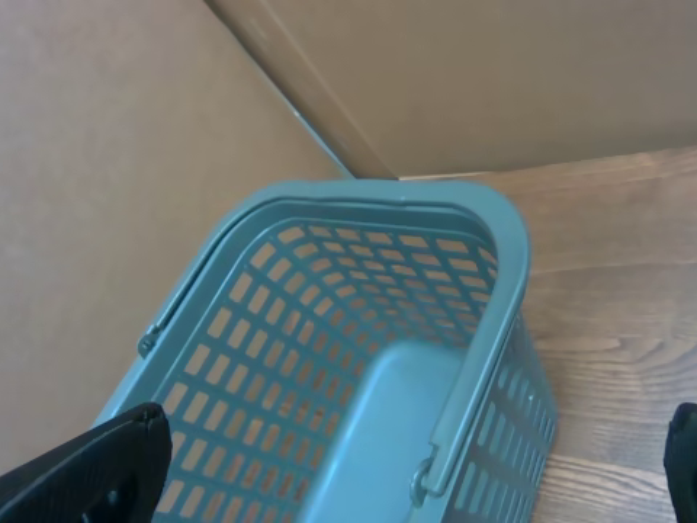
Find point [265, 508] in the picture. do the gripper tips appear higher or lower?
Higher.
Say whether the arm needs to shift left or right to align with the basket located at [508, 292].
Right.
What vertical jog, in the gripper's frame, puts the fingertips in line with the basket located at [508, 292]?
Down 4.8 cm.
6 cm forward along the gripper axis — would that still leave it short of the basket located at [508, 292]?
Yes.
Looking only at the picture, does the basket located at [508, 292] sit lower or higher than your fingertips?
Higher.
